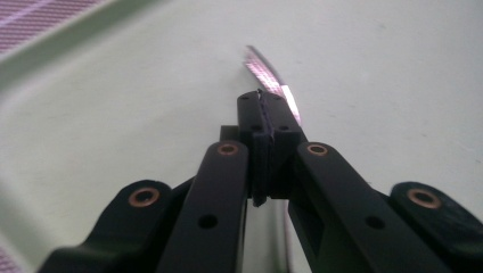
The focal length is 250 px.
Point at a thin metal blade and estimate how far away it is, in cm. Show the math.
Position in the image: (256, 64)
Endpoints: (247, 52), (299, 113)
Size in pixels = sqrt((299 - 247)^2 + (113 - 52)^2) = 80 px
Physical size: about 4.2 cm
Distance from the camera = focal length * physical size / size in pixels = 250 * 4.2 / 80 = 13.1 cm
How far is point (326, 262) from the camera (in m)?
0.061
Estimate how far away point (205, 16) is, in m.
0.126
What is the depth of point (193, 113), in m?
0.117
